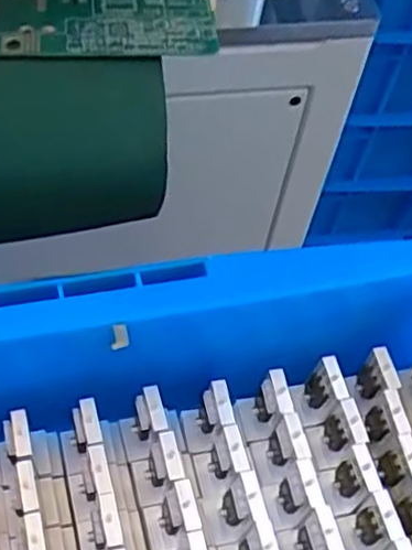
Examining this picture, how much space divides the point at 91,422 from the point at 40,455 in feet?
0.15

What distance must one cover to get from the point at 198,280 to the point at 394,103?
2.067 feet

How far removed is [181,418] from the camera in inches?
15.41

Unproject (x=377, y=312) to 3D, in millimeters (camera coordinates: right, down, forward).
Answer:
(89, 21, 389)

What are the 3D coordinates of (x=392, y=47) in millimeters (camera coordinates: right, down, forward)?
(201, -243, 848)

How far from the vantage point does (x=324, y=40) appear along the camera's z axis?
1.935ft

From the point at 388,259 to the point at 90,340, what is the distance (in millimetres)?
156

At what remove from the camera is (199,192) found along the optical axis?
0.73m

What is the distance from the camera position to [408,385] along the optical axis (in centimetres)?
41.0

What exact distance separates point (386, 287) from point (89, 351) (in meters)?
0.15

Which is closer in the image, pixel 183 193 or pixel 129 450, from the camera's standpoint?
pixel 129 450

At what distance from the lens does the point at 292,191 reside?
74.2cm

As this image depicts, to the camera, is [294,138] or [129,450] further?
[294,138]

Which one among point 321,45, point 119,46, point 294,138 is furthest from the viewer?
point 294,138

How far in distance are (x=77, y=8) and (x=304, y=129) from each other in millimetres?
328

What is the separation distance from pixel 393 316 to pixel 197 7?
0.634ft

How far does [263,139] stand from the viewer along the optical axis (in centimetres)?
67.4

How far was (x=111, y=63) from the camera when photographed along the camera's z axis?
36.6 centimetres

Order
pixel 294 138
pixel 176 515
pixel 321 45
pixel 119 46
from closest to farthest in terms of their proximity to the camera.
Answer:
pixel 176 515 < pixel 119 46 < pixel 321 45 < pixel 294 138

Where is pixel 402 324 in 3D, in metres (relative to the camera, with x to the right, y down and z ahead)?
(0.106, 0.028, 0.403)

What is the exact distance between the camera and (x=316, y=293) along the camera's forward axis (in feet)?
1.21

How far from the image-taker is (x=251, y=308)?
35.9 cm
